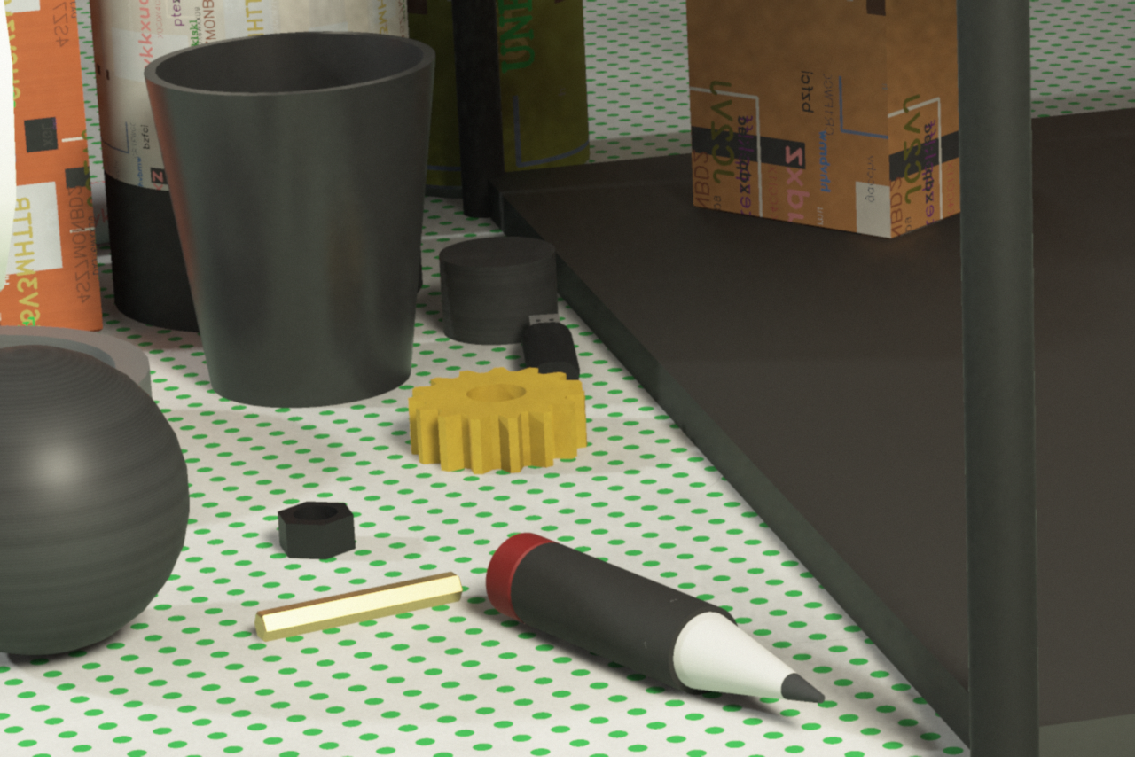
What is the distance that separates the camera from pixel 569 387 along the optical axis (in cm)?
98.5

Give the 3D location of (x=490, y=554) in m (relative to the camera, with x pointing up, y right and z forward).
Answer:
(-0.040, -0.018, 0.910)

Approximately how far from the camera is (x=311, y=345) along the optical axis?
1.018 meters

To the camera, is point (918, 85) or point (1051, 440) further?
point (918, 85)

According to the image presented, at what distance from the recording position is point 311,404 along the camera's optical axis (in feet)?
3.363

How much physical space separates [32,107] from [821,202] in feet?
0.729

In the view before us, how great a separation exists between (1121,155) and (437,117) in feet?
0.680

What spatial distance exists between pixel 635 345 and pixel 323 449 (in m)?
0.092

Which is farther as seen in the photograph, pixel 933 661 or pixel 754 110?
pixel 754 110

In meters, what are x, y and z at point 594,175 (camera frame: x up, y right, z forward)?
(0.061, 0.008, 1.197)

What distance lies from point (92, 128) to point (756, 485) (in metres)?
0.476

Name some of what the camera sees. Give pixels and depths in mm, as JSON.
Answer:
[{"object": "cup", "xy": [299, 207], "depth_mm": 1002}, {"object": "cylinder", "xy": [496, 288], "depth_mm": 1067}]

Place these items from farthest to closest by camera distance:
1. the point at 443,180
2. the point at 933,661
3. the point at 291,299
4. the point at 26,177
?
the point at 443,180 → the point at 26,177 → the point at 291,299 → the point at 933,661

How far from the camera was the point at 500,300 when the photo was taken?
106.8 cm

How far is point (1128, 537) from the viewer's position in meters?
0.866

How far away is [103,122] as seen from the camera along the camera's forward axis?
1.106 meters

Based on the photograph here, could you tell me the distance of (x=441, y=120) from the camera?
3.990ft

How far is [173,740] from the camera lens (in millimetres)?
811
